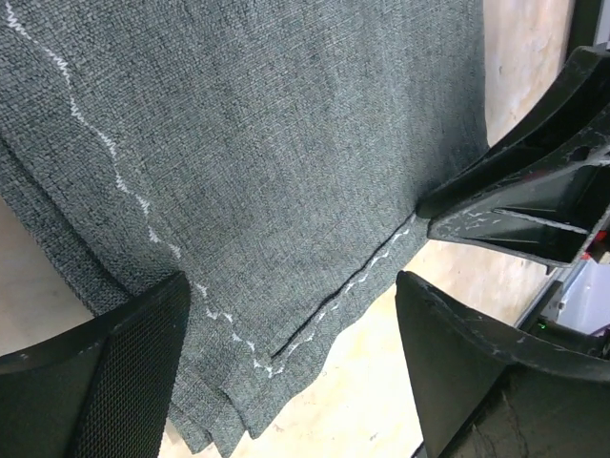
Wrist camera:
[INFO] distance camera to point [504, 156] (centimeters): 23
[INFO] farther one between point [152, 291] and point [232, 324]: point [232, 324]
[INFO] point [220, 213] distance to camera (centimeters): 15
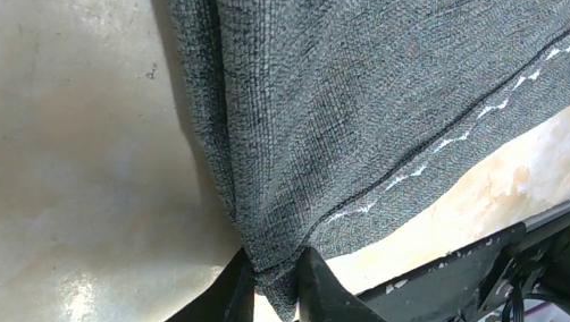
[INFO] distance camera to point [239, 204] (centimeters): 12
[INFO] farther one between point [135, 170] and point [11, 112]: point [135, 170]
[INFO] point [385, 159] distance to camera (centimeters): 15
